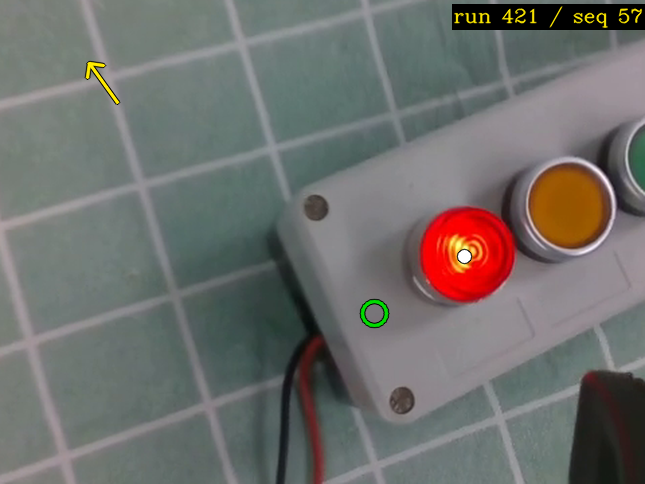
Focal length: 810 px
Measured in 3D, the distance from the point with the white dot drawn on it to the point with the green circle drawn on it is 3cm.
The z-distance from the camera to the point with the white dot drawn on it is 21cm.
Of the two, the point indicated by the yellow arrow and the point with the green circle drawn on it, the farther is the point indicated by the yellow arrow.
